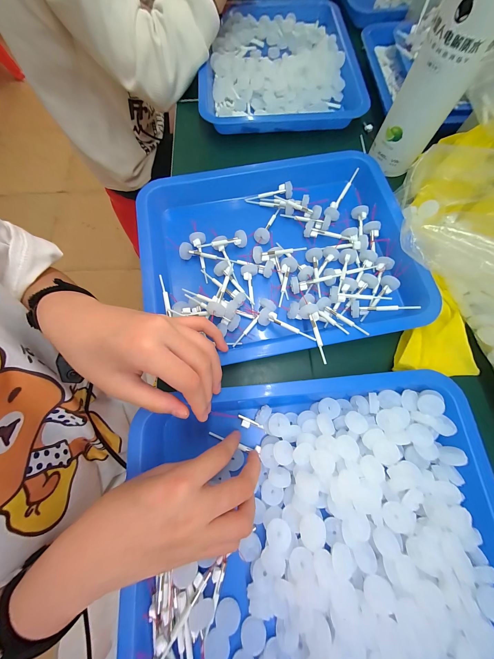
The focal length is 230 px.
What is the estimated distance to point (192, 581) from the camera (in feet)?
0.643

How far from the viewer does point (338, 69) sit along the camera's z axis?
384 mm

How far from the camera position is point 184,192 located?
0.313 meters

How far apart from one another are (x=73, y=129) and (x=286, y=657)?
2.987 ft

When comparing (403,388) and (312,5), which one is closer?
(403,388)

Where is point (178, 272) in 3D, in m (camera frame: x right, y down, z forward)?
(-0.092, -0.077, 0.304)

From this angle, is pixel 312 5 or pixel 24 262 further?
pixel 312 5

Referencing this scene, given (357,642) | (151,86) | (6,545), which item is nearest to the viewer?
(357,642)

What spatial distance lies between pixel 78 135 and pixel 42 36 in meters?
0.159

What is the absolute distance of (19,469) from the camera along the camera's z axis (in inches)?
8.81

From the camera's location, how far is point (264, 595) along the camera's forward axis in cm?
19.0

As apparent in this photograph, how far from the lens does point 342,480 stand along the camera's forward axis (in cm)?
19.9

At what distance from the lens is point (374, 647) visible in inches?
6.75

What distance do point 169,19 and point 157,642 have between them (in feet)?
2.374

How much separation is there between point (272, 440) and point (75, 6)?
2.015 ft

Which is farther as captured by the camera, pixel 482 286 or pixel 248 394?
pixel 482 286

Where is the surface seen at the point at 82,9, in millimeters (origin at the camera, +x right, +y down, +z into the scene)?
(-223, -436, 306)

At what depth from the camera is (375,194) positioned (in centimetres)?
30.8

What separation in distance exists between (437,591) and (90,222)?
1671 millimetres

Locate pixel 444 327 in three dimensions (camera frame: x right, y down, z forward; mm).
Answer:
(219, -2, 250)

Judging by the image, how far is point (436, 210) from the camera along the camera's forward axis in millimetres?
281

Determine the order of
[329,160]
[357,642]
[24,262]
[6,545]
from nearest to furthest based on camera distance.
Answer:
[357,642] < [6,545] < [24,262] < [329,160]

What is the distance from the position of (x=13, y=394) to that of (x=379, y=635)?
0.370 metres
